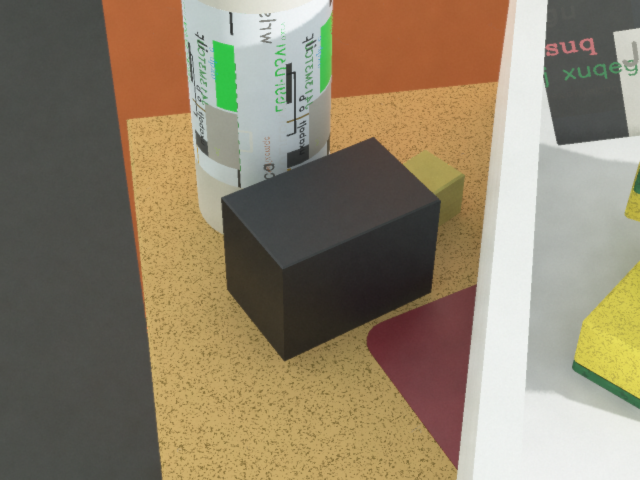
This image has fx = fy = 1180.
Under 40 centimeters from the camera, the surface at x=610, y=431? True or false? False.
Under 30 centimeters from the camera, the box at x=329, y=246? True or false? False.
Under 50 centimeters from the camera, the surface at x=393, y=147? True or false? False.
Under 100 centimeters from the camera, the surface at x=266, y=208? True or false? True.
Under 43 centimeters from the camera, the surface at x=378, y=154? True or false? False.
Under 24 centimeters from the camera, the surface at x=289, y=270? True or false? False.
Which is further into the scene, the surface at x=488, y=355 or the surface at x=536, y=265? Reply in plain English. Depth comparison of the surface at x=488, y=355 and the surface at x=536, y=265: the farther is the surface at x=536, y=265.
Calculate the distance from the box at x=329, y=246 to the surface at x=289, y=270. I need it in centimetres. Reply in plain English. A straight line from the box at x=329, y=246 to the surface at x=289, y=270 would be 2.3 centimeters long.
